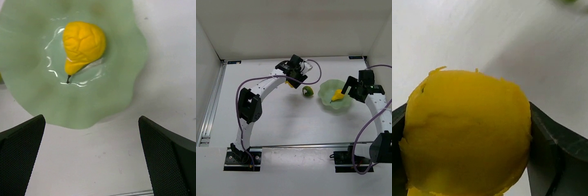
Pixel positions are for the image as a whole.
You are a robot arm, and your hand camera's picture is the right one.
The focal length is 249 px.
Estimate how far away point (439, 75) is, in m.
0.118
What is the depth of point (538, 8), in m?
0.219
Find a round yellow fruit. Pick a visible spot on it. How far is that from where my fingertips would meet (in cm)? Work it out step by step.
Where the fingertips would meet: at (470, 106), depth ≈ 14.9 cm
Round yellow fruit: at (465, 146), depth ≈ 10.1 cm
Ahead = object depth - fingertip depth = 10.1 - 14.9 = -4.8 cm
Right of the fingertips ≈ 0.0 cm
Down from the fingertips ≈ 1.1 cm
Distance = √(ahead² + right² + down²) = √((-4.8)² + 0.0² + 1.1²) = 4.9 cm
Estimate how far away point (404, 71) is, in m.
0.268
